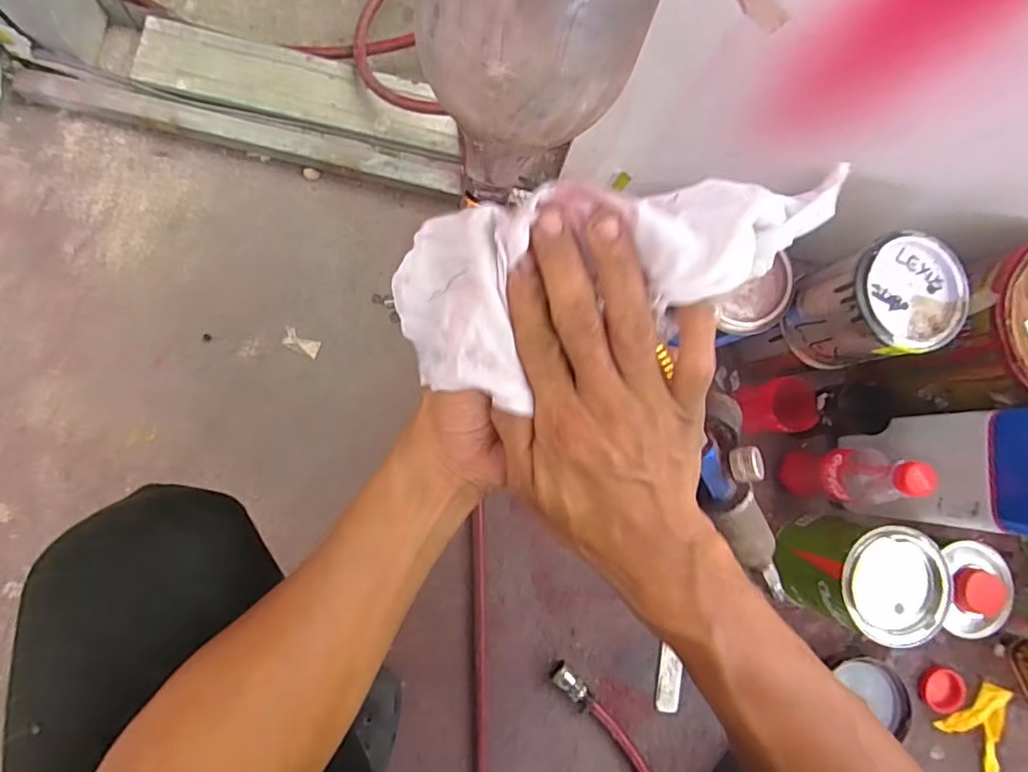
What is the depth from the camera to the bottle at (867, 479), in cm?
58.5
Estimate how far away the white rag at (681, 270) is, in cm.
27.6
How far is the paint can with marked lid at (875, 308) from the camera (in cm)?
53.1
